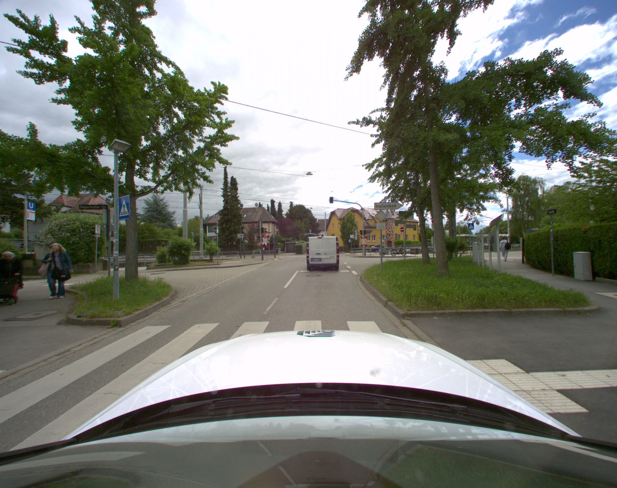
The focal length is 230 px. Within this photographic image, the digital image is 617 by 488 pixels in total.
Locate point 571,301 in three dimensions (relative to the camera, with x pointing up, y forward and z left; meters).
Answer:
(-1.21, 4.79, -5.36)

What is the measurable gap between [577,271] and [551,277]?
77cm

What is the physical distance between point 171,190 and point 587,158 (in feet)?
44.2

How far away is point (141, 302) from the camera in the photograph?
18.7ft

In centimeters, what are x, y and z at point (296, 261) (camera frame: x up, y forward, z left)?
(-165, 2057, 145)

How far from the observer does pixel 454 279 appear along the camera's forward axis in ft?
20.1

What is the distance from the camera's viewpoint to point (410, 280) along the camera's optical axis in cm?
651

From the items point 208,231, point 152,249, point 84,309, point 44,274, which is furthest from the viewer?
point 208,231

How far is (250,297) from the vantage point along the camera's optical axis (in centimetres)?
680

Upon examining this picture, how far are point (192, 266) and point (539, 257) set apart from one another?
71.7 feet

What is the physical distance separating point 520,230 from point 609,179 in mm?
35337

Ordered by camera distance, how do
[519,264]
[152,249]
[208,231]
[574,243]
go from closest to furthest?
[574,243], [519,264], [152,249], [208,231]

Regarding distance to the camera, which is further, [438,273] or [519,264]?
[519,264]

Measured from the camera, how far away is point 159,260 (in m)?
18.7

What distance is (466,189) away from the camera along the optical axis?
12.0 meters

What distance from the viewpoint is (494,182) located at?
1213 cm

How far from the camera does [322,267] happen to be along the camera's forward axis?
40.6ft

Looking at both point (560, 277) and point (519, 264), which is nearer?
point (560, 277)

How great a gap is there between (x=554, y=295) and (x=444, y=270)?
3.19 metres

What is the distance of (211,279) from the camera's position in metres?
10.9

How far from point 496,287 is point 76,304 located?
1084 centimetres

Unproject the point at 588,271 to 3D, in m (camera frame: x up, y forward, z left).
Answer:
(-1.00, 8.00, -9.56)

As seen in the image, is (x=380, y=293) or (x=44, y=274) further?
(x=44, y=274)
